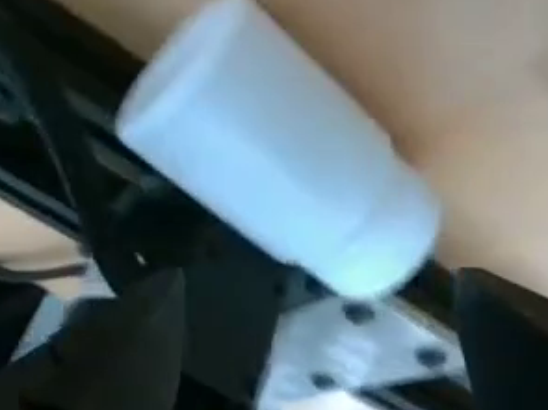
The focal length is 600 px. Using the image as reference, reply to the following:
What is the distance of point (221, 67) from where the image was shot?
11.7cm

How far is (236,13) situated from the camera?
121 mm

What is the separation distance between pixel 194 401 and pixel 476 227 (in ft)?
0.32

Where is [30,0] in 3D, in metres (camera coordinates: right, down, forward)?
(-0.062, -0.052, 0.150)

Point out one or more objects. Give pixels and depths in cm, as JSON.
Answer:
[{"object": "white bottle", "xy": [275, 171], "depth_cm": 12.5}]

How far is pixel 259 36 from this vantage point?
0.12 meters

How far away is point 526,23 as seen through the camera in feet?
0.41

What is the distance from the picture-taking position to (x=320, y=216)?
131 mm

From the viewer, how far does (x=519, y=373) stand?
8.4 cm

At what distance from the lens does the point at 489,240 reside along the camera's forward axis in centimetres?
18.6

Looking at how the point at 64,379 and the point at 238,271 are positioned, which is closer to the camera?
the point at 64,379

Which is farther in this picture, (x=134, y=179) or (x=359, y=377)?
(x=359, y=377)

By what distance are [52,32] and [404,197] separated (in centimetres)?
9.6

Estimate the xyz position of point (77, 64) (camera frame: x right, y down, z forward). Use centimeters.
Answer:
(-5.0, -3.6, 15.1)

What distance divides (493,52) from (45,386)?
11.4cm

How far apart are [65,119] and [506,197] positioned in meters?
0.12

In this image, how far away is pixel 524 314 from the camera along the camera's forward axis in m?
0.08

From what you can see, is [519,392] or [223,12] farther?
[223,12]
